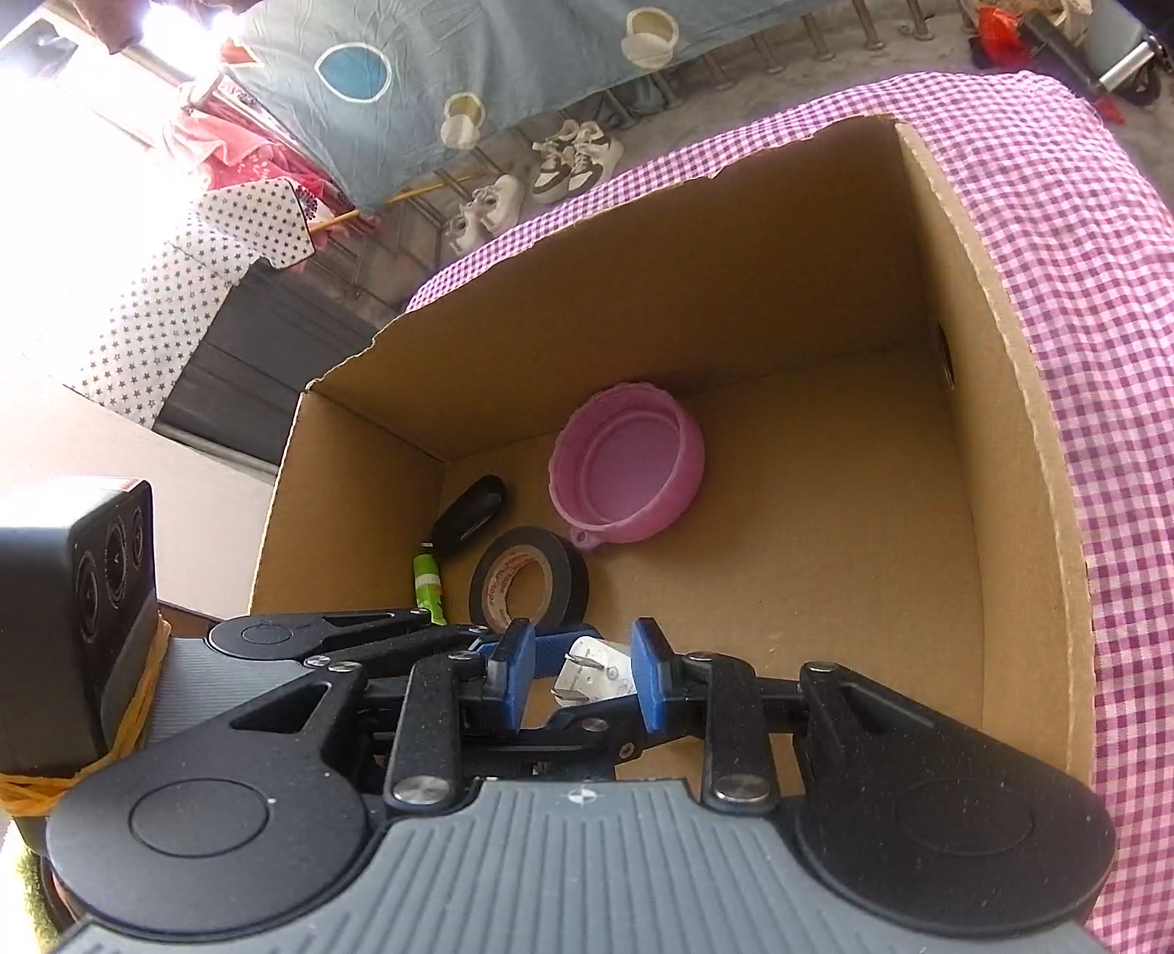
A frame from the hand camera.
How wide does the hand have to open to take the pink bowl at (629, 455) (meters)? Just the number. 0.07
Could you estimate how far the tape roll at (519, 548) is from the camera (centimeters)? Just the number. 26
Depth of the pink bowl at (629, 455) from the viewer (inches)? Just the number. 10
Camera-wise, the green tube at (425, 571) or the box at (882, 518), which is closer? box
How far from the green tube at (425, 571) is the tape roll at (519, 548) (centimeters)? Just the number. 7
